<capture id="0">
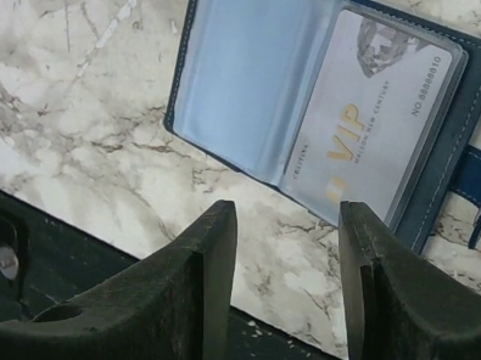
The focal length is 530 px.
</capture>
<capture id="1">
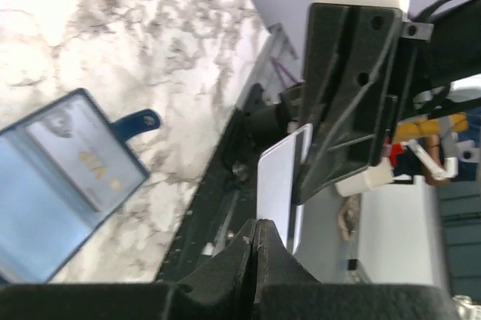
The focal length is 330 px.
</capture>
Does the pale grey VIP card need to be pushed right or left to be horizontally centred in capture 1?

right

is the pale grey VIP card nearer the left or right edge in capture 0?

right

